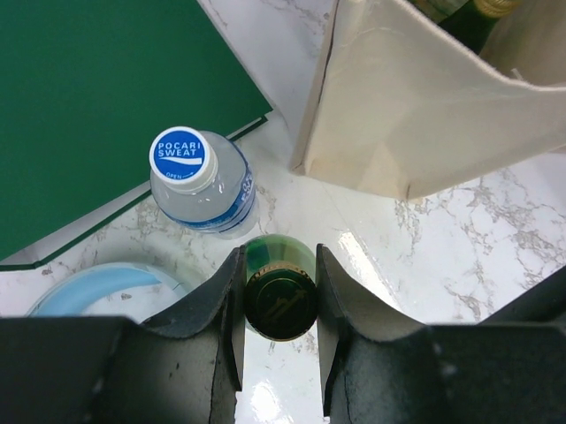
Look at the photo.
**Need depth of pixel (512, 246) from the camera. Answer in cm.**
Approx. 38.3 centimetres

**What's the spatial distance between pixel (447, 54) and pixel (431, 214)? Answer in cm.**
Approx. 27.5 centimetres

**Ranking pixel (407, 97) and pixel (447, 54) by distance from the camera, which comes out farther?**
Pixel (407, 97)

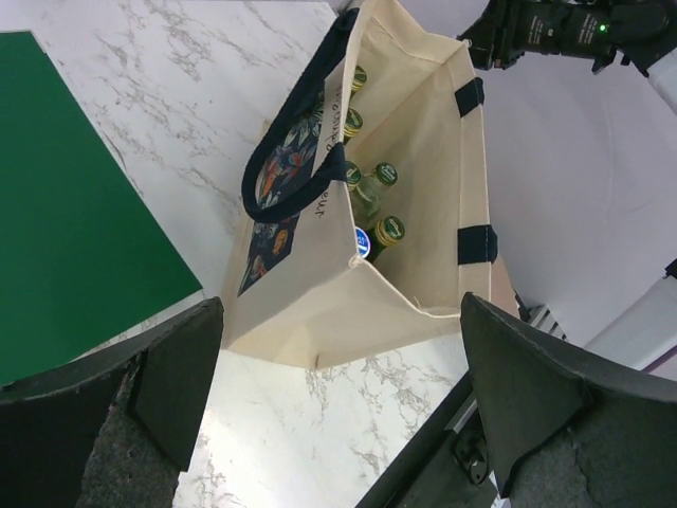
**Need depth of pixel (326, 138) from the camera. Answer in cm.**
Approx. 42.1 centimetres

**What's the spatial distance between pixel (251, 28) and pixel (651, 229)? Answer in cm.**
Approx. 72.6 centimetres

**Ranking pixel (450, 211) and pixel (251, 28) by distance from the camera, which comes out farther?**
Pixel (251, 28)

